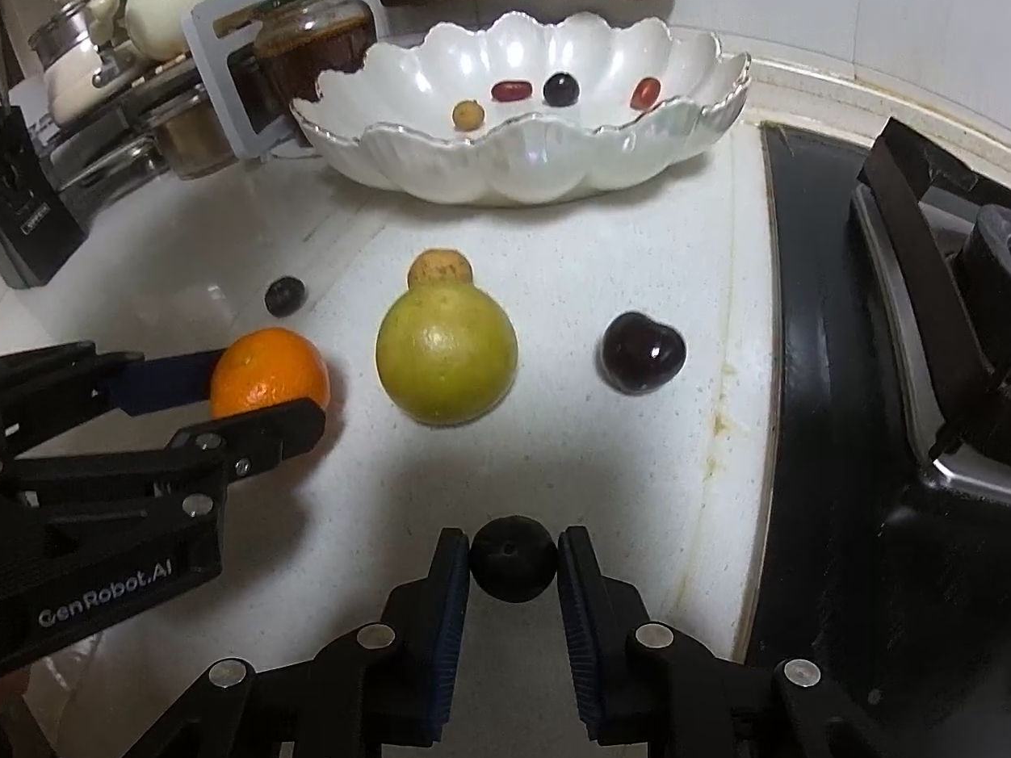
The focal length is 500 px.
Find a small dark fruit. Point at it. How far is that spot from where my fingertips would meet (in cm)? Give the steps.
Where the fingertips would meet: pixel (515, 544), depth: about 12.9 cm
Small dark fruit: pixel (512, 567), depth: about 11.5 cm
Forward = object depth - fingertip depth = 11.5 - 12.9 = -1.4 cm
Right of the fingertips: about -0.1 cm
Down from the fingertips: about 0.2 cm
Total distance = sqrt(forward^2 + right^2 + down^2) = sqrt((-1.4)^2 + (-0.1)^2 + 0.2^2) = 1.4 cm
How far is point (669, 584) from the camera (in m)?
0.133
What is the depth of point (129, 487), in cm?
8.8
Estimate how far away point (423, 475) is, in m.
0.165
